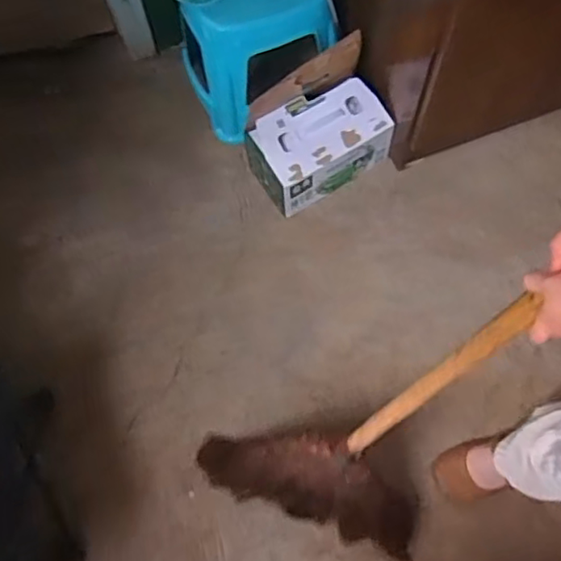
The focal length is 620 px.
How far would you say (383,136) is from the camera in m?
1.303

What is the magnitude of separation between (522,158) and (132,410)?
101.2cm

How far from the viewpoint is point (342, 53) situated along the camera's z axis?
1192 millimetres

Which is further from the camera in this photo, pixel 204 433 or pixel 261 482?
pixel 204 433

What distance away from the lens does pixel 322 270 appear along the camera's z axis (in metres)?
1.326

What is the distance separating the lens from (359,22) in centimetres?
128.2

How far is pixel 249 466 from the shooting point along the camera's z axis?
3.668 feet

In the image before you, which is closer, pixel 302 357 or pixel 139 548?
pixel 139 548

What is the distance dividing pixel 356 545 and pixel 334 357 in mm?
335

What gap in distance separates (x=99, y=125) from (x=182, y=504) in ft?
2.932

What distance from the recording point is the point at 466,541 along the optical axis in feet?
3.772

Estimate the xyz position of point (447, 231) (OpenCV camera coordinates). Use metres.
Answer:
(0.375, -0.117, 1.340)

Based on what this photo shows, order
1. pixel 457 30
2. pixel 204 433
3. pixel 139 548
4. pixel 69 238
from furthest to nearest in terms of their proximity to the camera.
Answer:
pixel 69 238 → pixel 204 433 → pixel 139 548 → pixel 457 30

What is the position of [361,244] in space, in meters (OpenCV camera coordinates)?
(0.183, -0.087, 1.344)

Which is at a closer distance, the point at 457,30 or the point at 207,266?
the point at 457,30

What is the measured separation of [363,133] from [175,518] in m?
0.818

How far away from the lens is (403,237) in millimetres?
1343

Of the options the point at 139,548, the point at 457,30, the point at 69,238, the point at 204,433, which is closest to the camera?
the point at 457,30

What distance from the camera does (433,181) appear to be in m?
1.390

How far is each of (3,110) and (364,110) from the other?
885 mm

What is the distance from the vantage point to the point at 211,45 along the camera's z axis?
49.16 inches

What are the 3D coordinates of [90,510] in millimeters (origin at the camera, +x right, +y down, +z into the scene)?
(-327, 392, 1161)

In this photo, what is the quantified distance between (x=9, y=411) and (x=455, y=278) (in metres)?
0.896
